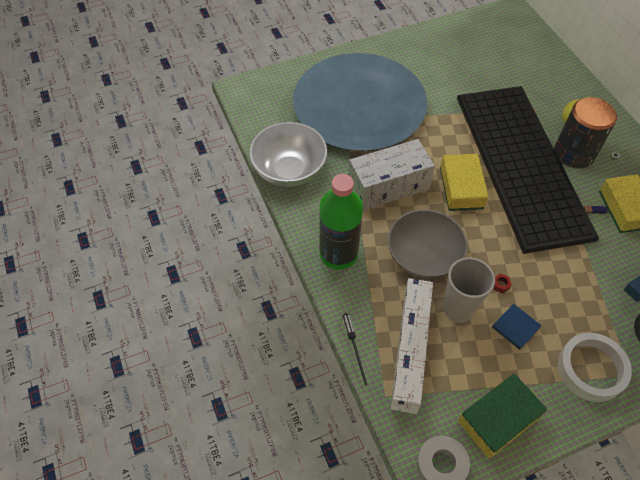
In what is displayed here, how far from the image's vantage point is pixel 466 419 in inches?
34.79

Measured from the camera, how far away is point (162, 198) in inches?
79.13

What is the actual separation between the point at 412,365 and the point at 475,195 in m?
0.33

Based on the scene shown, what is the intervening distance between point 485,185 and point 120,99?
1.54 metres

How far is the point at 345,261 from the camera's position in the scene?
3.382 ft

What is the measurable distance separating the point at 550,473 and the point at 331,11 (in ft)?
5.86

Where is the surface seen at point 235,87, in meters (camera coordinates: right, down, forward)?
(-0.165, -0.299, 1.272)

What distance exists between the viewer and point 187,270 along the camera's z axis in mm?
1872

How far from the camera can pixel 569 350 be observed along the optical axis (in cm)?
94.9

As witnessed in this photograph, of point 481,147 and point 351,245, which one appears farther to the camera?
point 481,147

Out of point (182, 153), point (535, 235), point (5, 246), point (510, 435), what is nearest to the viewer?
point (510, 435)

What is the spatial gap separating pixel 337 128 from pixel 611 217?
504 mm

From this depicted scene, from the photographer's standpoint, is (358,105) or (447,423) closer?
(447,423)

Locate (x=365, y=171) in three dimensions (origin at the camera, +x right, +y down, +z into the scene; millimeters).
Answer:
(75, -113, 1073)

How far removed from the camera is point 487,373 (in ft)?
3.13

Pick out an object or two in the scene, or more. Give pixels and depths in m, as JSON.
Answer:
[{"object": "bowl", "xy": [426, 243], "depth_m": 1.072}, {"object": "sponge", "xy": [623, 201], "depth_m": 1.081}]

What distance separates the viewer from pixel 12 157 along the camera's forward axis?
2096 mm

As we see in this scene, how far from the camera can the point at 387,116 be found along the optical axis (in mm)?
1225
